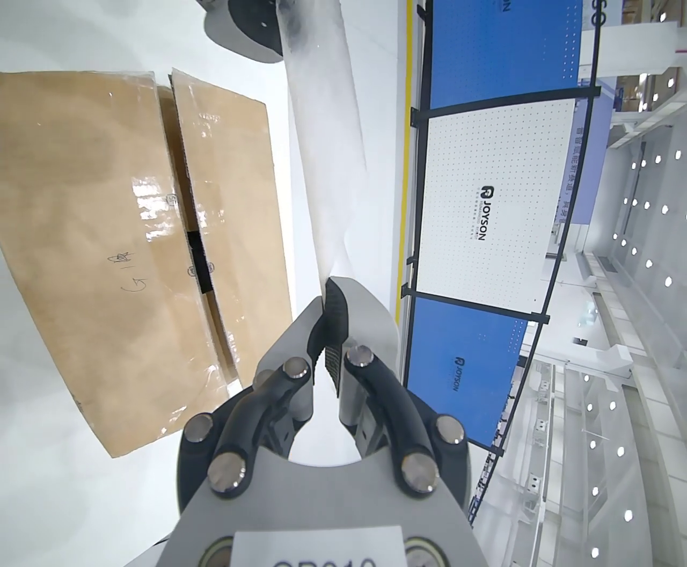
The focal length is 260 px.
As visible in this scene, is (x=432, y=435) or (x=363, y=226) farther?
(x=363, y=226)

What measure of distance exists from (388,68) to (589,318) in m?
7.020

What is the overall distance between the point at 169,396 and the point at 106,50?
409 mm

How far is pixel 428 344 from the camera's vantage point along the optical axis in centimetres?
255.3

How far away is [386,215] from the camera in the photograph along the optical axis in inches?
78.82

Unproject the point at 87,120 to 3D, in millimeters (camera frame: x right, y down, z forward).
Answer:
(-176, -118, 169)

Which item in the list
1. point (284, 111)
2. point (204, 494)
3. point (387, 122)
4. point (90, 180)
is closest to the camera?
point (204, 494)

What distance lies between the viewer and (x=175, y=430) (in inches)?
10.15

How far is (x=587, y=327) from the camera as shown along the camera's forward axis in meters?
5.565

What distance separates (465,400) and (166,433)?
2771 mm

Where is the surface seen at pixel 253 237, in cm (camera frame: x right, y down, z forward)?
(-9.3, -5.3, 29.5)

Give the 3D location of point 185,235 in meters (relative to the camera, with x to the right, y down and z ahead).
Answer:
(-0.136, -0.044, 0.233)

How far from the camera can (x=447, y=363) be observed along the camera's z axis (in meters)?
2.469

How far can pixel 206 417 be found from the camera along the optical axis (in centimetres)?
7.1

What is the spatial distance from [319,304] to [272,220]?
228mm

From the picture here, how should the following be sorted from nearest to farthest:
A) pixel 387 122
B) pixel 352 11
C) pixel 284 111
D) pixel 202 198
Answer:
pixel 202 198, pixel 284 111, pixel 352 11, pixel 387 122

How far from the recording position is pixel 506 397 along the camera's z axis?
2180mm

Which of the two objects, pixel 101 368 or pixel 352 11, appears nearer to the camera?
pixel 101 368

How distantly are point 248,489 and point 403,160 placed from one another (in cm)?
231.9

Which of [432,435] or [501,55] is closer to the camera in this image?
[432,435]

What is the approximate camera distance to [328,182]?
0.103 meters

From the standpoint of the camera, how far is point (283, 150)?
49.6 centimetres

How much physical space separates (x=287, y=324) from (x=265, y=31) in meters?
0.307
